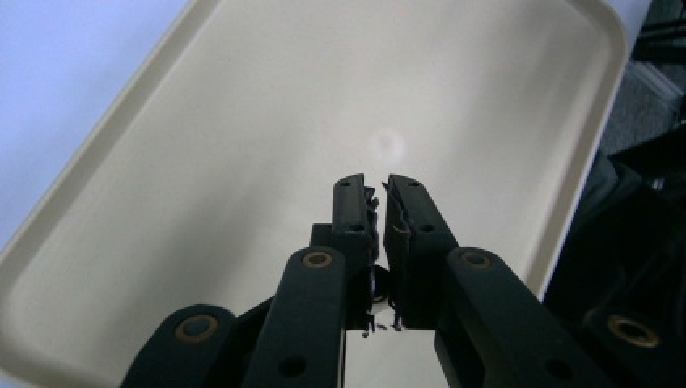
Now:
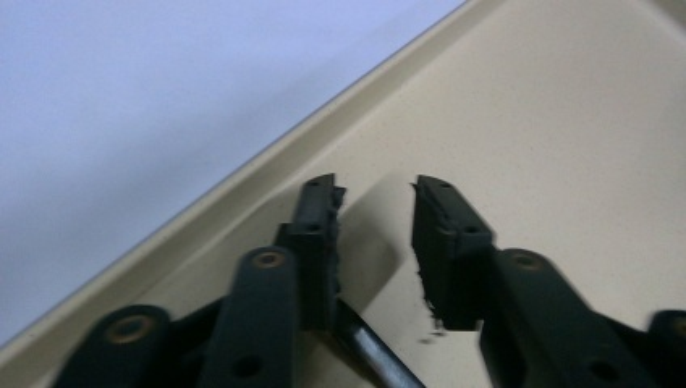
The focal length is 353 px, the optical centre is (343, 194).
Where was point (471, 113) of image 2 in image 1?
[266, 25]
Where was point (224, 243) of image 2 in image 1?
[120, 149]
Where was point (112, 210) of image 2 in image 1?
[48, 147]
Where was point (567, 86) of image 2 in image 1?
out of view
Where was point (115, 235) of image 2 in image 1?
[56, 160]
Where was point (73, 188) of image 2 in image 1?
[18, 140]
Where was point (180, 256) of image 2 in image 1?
[97, 162]
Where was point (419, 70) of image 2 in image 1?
[222, 0]
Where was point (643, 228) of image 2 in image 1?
[397, 78]
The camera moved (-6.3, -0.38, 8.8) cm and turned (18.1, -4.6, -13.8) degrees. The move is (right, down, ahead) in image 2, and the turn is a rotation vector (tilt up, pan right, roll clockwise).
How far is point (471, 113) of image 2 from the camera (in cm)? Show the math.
In image 1: (266, 25)
Lens distortion: small
Corrected for the turn = (266, 25) rotated by (-18.1, 4.6, 13.8) degrees = (326, 139)
Parallax in x = 326 − 471 = -145 px
Pixels from centre = 326 − 343 = -17 px
Depth = (focal length × move right − pixels from centre × move ahead) / parallax = (353 × (-6.3) − (-17) × 8.8) / (-145) = (-2223.9 − (-149.6)) / (-145) = -2074.3 / (-145) = 14.3 cm
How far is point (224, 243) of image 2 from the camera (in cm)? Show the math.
In image 1: (120, 149)
Lens distortion: small
Corrected for the turn = (120, 149) rotated by (-18.1, 4.6, 13.8) degrees = (163, 214)
Parallax in x = 163 − 224 = -61 px
Pixels from centre = 163 − 343 = -180 px
Depth = (focal length × move right − pixels from centre × move ahead) / parallax = (353 × (-6.3) − (-180) × 8.8) / (-61) = (-2223.9 − (-1584)) / (-61) = -639.9 / (-61) = 10.5 cm
